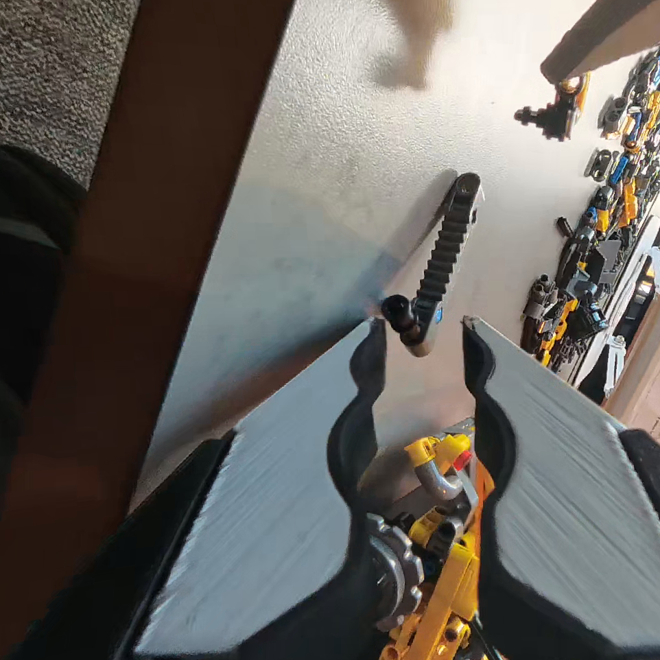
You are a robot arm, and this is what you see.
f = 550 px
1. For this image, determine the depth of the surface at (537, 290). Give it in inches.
11 in
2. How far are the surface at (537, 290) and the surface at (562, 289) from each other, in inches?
2 in
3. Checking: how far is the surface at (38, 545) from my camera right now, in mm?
120 mm
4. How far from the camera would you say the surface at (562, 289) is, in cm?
33 cm
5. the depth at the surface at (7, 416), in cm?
24 cm
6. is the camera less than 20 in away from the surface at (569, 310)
yes
